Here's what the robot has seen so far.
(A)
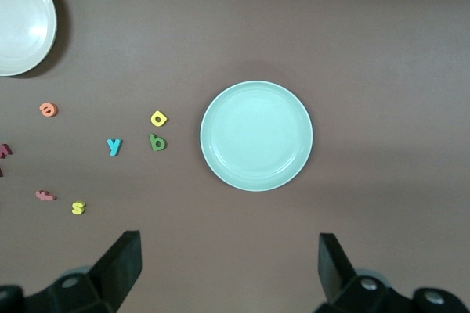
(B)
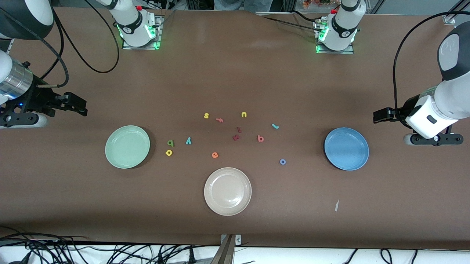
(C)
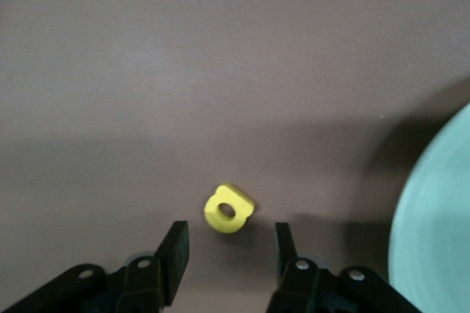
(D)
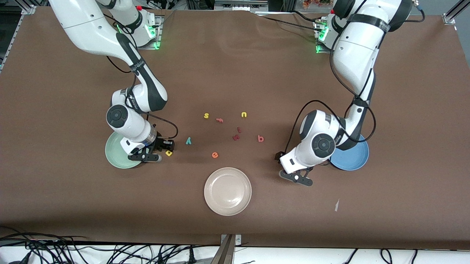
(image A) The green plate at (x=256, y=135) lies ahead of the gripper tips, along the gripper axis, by 16 inches.
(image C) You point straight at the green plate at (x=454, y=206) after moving 5 inches to the right and 1 inch up.
